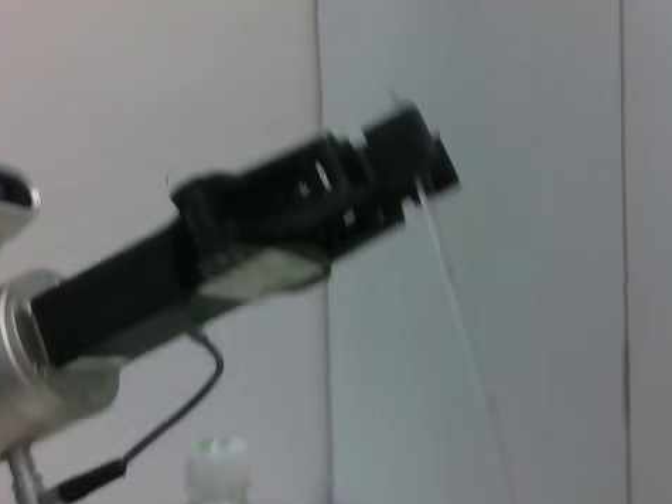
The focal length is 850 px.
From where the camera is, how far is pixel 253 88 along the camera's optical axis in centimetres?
93.3

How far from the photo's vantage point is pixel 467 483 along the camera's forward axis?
2.492 feet

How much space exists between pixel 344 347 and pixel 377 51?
0.316 meters

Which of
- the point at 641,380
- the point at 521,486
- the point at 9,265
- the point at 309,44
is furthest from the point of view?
the point at 309,44

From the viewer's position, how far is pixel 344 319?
3.069ft

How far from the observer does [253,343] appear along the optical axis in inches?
36.69

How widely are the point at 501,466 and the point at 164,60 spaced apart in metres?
0.520

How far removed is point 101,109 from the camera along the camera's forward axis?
2.828 ft

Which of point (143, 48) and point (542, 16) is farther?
point (143, 48)

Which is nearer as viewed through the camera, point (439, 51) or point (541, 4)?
point (541, 4)

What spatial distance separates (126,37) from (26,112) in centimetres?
12.5

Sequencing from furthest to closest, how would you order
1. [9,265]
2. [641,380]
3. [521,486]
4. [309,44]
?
1. [309,44]
2. [9,265]
3. [521,486]
4. [641,380]

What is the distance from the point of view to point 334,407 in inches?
37.49

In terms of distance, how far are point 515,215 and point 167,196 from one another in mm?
373

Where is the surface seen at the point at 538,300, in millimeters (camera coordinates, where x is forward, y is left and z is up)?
(688, -163, -39)

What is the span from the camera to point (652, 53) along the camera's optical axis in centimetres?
59.5

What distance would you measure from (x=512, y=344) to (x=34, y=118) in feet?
1.629

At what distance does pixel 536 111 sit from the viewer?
0.687 meters

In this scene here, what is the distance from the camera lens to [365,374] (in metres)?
0.899

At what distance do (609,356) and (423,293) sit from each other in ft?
0.738

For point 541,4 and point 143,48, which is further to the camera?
point 143,48

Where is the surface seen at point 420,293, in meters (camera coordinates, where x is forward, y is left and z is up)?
(0.818, -0.081, -0.040)

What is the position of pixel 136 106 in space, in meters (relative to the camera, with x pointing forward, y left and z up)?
(0.878, 0.201, 0.147)
